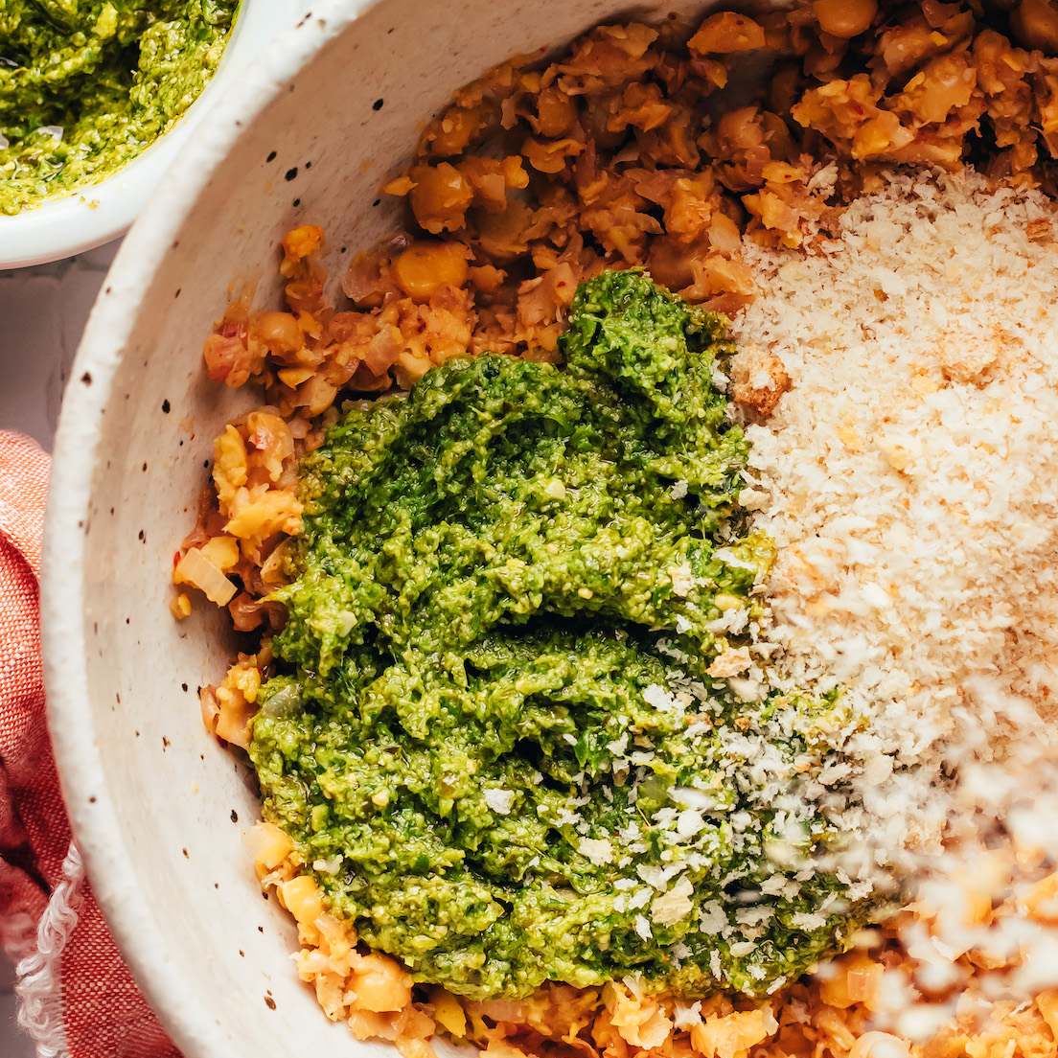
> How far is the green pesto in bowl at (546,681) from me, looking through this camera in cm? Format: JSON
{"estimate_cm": 35.6}
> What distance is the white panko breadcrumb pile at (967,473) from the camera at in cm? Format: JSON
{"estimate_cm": 35.5}
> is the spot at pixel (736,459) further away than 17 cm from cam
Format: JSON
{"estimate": true}
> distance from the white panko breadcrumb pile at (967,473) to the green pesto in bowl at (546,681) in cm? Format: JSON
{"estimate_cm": 7.9}
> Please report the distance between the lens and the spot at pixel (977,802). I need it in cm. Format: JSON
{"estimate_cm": 37.0}
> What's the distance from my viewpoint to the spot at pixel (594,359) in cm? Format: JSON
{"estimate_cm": 36.5}
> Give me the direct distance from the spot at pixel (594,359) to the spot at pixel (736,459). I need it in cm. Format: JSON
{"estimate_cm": 3.0}
